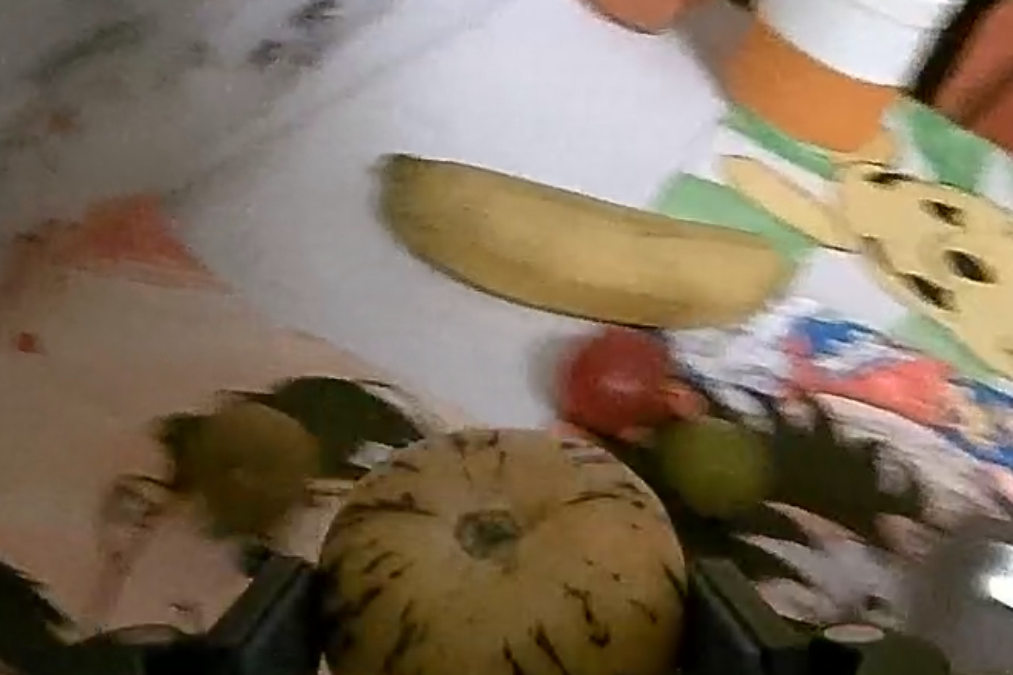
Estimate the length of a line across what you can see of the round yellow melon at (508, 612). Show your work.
Real span ≈ 4.4 cm
Edges: (326, 612), (683, 612)
Apparent span = 683 − 326 = 357 px
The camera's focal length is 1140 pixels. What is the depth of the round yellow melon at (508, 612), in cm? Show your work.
Distance = focal length × real span / apparent span = 1140 × 4.4 / 357 = 14.1 cm
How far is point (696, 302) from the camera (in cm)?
35.5
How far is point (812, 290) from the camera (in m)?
0.419
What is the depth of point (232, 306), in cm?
30.0
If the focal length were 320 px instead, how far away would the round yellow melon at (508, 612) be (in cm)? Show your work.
Distance = focal length × real span / apparent span = 320 × 4.4 / 357 = 3.9 cm
